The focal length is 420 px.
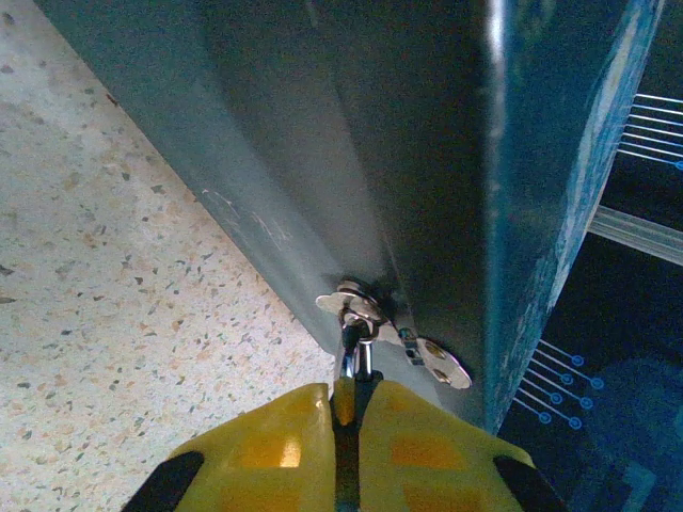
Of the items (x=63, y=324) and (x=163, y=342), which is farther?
(x=163, y=342)

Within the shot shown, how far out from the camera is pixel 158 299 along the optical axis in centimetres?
12.3

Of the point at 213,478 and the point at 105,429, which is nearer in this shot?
the point at 213,478

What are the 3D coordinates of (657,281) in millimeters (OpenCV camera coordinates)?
(540, 44, 701)

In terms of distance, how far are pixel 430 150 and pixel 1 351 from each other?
4.29 inches

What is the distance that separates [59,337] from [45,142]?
0.050 meters

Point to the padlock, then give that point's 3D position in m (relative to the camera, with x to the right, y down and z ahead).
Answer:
(358, 357), at (0.004, 0.023, 0.094)

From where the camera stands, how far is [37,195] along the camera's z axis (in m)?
0.089

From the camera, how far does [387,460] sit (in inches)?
2.43

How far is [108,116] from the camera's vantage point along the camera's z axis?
92 mm

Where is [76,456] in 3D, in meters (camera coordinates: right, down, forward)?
(-0.081, 0.061, 0.125)

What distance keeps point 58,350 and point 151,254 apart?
33 mm

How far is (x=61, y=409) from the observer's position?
4.51 inches

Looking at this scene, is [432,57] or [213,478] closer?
[432,57]

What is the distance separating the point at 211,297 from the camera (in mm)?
139

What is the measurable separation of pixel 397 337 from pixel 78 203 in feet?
0.264

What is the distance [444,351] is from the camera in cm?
8.2

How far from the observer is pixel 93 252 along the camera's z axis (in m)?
0.103
